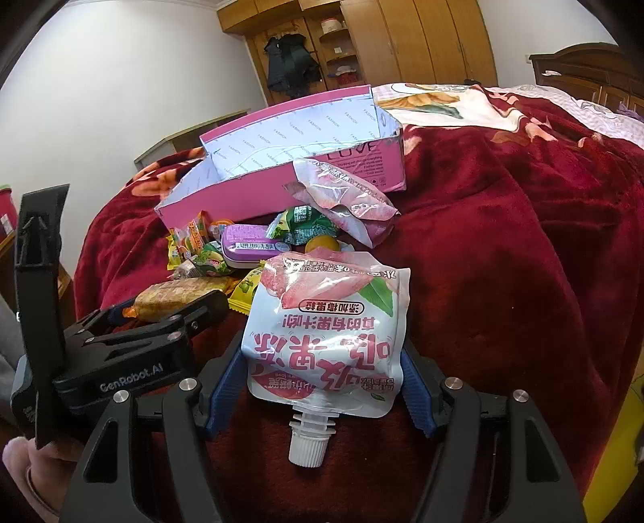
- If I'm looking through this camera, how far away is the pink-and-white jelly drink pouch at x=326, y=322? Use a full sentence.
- The camera's distance to the pink-and-white jelly drink pouch at x=326, y=322 comes out to 0.098m.
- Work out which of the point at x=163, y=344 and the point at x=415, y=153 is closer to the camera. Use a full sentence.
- Between the point at x=415, y=153 and the point at x=163, y=344, the nearer to the camera turns out to be the point at x=163, y=344.
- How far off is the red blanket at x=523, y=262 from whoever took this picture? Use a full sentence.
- Along the camera's viewing axis, the red blanket at x=523, y=262 is 0.103m out.
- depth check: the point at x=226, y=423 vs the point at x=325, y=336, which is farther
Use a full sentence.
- Comparing how far the point at x=226, y=423 and the point at x=325, y=336 are from the camera, the farther is the point at x=325, y=336.
